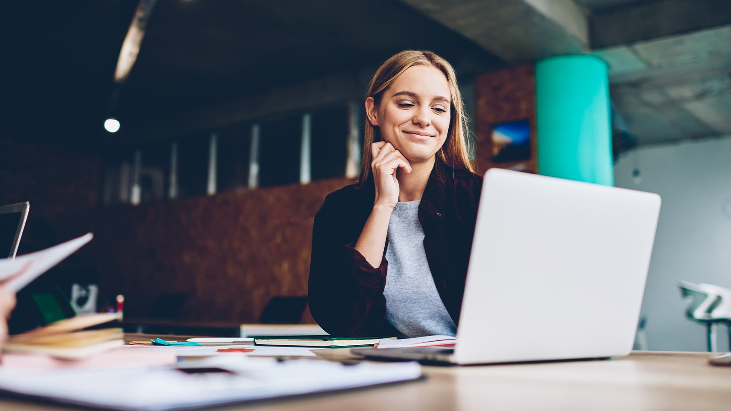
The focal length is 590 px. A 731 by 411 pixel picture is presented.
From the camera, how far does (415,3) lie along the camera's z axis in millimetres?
4633

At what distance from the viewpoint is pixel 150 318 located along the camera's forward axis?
625 centimetres

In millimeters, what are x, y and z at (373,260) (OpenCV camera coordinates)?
(19, 128, 1386)

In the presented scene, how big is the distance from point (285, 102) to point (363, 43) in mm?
1659

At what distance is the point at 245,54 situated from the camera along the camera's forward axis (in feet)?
22.1

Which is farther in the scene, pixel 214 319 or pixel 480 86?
pixel 214 319

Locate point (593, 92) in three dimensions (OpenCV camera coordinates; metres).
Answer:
(2.06, -1.02, 5.34)

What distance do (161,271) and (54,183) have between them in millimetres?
2464

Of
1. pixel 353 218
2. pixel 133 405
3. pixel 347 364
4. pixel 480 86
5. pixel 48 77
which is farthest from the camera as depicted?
pixel 48 77

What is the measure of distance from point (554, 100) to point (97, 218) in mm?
7427

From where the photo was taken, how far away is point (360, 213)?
1635mm

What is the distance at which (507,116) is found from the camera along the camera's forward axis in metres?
5.78

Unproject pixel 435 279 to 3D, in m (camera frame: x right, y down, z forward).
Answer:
(0.17, 0.18, 1.45)

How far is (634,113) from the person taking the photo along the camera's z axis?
7727mm

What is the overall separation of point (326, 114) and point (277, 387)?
728cm

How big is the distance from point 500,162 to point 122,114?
18.9 feet

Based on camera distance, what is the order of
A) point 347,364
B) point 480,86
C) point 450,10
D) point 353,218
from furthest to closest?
1. point 480,86
2. point 450,10
3. point 353,218
4. point 347,364

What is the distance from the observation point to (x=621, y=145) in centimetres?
728

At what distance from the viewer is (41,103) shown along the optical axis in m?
8.21

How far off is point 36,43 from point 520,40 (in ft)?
16.9

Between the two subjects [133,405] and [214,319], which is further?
[214,319]

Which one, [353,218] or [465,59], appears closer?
[353,218]

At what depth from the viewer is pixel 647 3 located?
17.3ft
